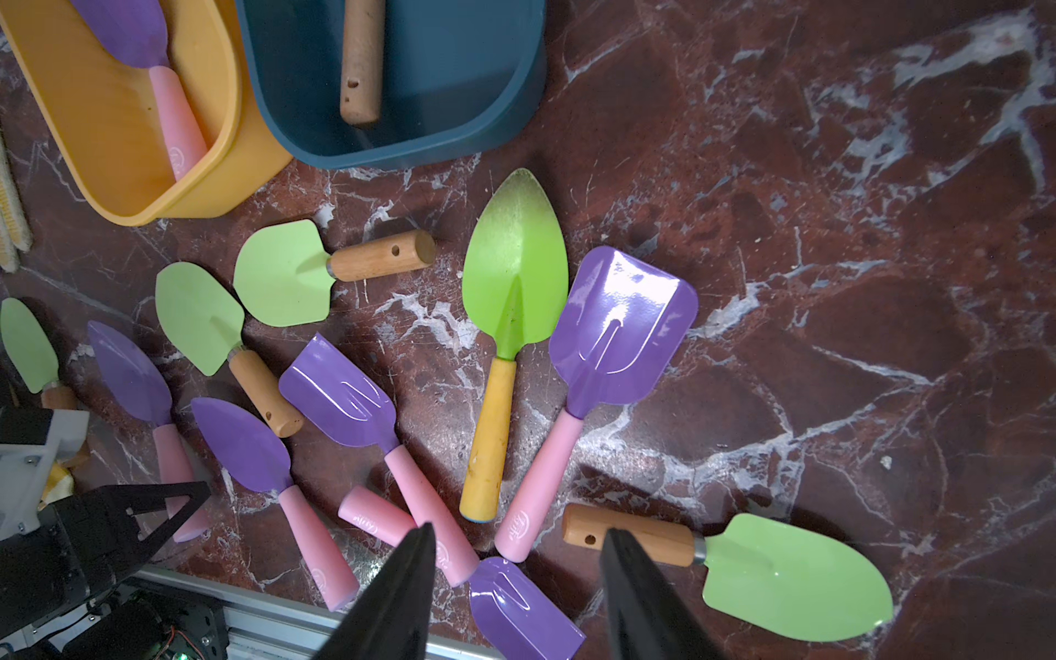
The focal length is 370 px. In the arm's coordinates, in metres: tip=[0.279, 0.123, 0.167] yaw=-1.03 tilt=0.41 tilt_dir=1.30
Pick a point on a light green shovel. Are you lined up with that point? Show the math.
Light green shovel: pixel (790, 581)
Spot straight below the gripper: (586, 374)
Offset right in the image ≈ 0.129 m
Offset up in the image ≈ -0.114 m
Image right, in the arm's axes = (cos(yaw), sin(yaw)) = (cos(-1.03), sin(-1.03)) = (0.515, -0.857)
Image up, in the arm's axes = (-sin(yaw), cos(yaw)) = (0.857, 0.515)
Move = offset right × image right + offset up × image up = 0.129 × (0.515, -0.857) + (-0.114) × (0.857, 0.515) = (-0.031, -0.169) m
New position = tip + move = (0.279, 0.123) + (-0.031, -0.169) = (0.248, -0.046) m
Distance to move = √((-0.031)² + (-0.169)²) = 0.172 m
Lined up (within 0.02 m)? 0.172 ≥ 0.02, so no
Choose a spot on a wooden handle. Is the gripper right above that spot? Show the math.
Wooden handle: pixel (401, 253)
Spot straight below the gripper: (586, 374)
Offset right in the image ≈ -0.114 m
Offset up in the image ≈ 0.072 m
Image right, in the arm's axes = (cos(yaw), sin(yaw)) = (cos(-1.03), sin(-1.03)) = (0.515, -0.857)
Image up, in the arm's axes = (-sin(yaw), cos(yaw)) = (0.857, 0.515)
Move = offset right × image right + offset up × image up = -0.114 × (0.515, -0.857) + 0.072 × (0.857, 0.515) = (0.003, 0.135) m
New position = tip + move = (0.279, 0.123) + (0.003, 0.135) = (0.282, 0.258) m
Distance to move = √(0.003² + 0.135²) = 0.135 m
Lined up (within 0.02 m)? 0.135 ≥ 0.02, so no
